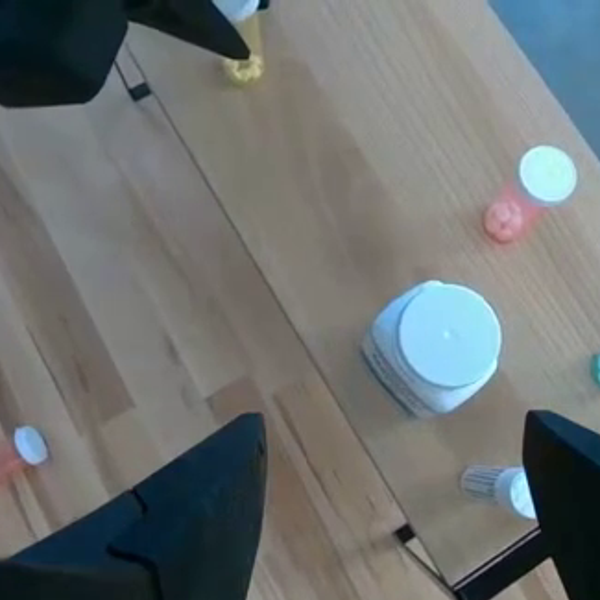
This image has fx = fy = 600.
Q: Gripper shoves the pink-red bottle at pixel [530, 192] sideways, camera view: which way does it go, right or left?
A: right
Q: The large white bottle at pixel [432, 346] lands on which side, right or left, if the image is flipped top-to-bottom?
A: right
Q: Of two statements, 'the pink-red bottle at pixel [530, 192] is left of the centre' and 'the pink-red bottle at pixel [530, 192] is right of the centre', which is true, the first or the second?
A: the second
